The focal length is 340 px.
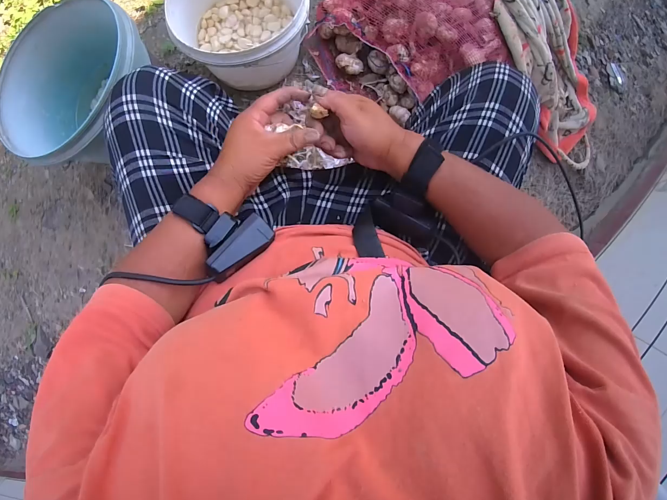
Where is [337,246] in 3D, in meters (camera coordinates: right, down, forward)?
(0.003, -0.004, 0.312)

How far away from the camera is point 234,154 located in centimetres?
30.2

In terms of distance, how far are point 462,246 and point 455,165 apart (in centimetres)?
9.8

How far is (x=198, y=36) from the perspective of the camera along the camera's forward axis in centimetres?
58.1

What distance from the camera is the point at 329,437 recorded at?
0.16 m

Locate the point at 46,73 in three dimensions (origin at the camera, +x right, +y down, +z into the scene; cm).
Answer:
(-56.6, -35.0, 41.4)

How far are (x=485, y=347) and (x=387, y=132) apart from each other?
0.22m

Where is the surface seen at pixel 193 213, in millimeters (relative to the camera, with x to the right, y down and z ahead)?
(-127, -32, 286)

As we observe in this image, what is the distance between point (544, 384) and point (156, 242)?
1.042 ft

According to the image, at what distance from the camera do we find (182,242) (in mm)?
275

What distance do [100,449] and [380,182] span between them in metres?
0.38

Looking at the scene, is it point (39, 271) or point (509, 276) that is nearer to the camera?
point (509, 276)

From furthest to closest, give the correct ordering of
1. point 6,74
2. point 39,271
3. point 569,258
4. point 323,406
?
point 39,271 → point 6,74 → point 569,258 → point 323,406

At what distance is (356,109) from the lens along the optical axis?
1.017 ft

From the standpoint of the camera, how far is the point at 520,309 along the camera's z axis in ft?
0.66

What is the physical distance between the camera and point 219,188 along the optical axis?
0.987ft

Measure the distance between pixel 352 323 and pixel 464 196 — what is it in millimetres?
170

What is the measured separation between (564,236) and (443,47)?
54.3 centimetres

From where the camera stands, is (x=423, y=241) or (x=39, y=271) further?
(x=39, y=271)

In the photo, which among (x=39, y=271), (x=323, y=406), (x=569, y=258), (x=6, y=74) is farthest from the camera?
(x=39, y=271)

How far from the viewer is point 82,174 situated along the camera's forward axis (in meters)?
0.68

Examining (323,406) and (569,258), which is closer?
(323,406)

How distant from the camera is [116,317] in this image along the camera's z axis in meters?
0.23
